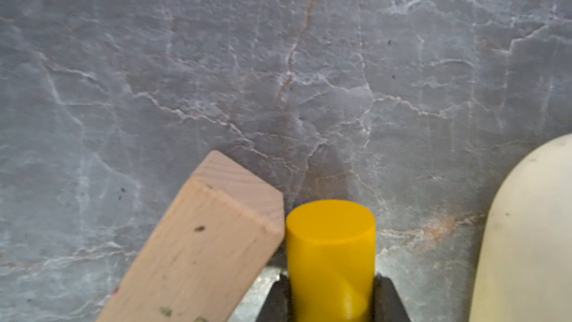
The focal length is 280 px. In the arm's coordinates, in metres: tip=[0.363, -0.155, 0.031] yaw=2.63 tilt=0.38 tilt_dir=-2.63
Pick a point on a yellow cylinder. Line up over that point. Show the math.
Yellow cylinder: at (331, 229)
Spot straight below the gripper: (325, 296)
Gap right in the picture ≈ 0.000 m
Gap up in the picture ≈ 0.027 m
Picture right, in the arm's axes = (cos(yaw), sin(yaw)) = (cos(2.63), sin(2.63)) = (-0.872, 0.490)
Picture up, in the arm's axes = (-sin(yaw), cos(yaw)) = (-0.490, -0.872)
Move = gap right * picture right + gap up * picture up = 0.000 * (-0.872, 0.490) + 0.027 * (-0.490, -0.872) = (-0.013, -0.024) m
Goal = tip + move = (0.363, -0.155) + (-0.013, -0.024) = (0.350, -0.179) m
Length of the move = sqrt((-0.013)^2 + (-0.024)^2) = 0.027 m
Already lined up (within 0.02 m)? 0.027 >= 0.02, so no
